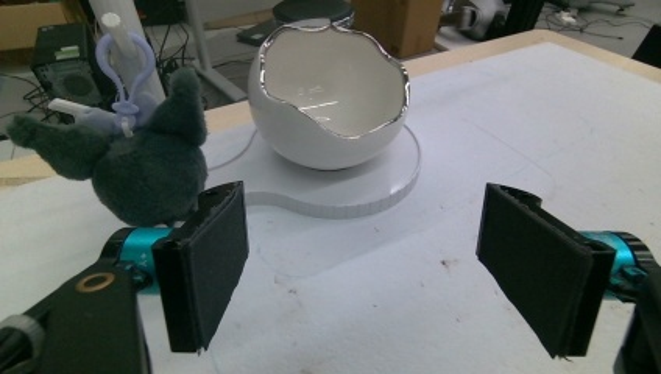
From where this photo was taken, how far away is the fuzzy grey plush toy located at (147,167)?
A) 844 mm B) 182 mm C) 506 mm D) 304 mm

B

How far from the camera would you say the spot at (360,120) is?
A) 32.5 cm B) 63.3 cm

A

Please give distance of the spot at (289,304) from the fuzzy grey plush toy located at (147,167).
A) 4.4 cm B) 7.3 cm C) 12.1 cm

C

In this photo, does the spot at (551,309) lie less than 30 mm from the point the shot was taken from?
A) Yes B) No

B

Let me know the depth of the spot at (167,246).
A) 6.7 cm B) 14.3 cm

A

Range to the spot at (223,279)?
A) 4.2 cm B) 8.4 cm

B

